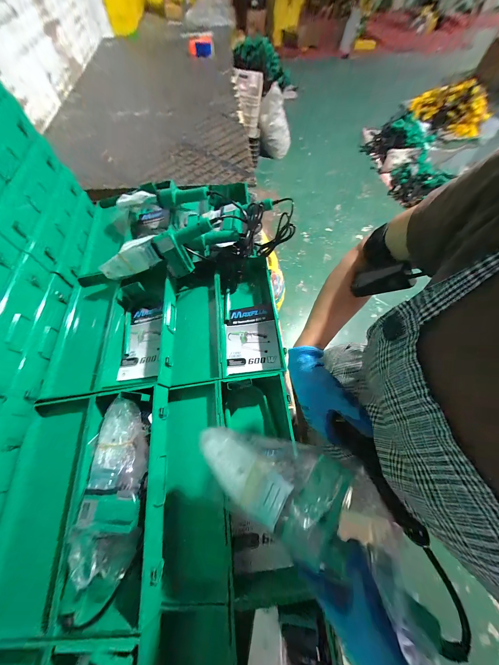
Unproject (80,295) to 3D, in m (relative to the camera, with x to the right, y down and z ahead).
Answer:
(-0.499, -0.109, 0.644)

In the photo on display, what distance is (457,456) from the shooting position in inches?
6.15

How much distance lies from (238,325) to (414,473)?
0.486 m

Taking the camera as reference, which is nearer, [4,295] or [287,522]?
[287,522]

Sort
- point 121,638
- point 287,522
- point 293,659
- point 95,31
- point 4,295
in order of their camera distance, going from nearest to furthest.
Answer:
1. point 287,522
2. point 121,638
3. point 293,659
4. point 4,295
5. point 95,31

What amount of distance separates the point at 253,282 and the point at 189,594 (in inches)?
27.13

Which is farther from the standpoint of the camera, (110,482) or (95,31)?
(95,31)

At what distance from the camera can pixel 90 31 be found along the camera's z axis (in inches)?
49.30

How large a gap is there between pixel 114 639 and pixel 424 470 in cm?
49.7

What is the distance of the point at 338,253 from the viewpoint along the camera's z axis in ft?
5.326

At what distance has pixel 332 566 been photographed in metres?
0.241

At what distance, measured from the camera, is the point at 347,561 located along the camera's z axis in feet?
0.794

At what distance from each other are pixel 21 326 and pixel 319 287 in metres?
1.489

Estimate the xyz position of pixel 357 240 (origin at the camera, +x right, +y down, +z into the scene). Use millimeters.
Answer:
(841, -714, 1695)

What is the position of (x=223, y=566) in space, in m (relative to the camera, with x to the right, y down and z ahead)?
(-0.053, 0.468, 0.435)

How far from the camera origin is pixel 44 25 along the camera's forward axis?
36.65 inches

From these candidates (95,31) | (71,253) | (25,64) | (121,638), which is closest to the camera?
(121,638)

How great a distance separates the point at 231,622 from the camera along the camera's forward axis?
0.331m

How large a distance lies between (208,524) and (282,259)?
1.497m

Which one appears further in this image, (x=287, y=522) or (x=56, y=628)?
(x=56, y=628)

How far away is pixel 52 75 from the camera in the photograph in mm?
986

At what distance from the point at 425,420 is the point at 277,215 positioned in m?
1.835

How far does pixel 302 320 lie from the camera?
1429 millimetres
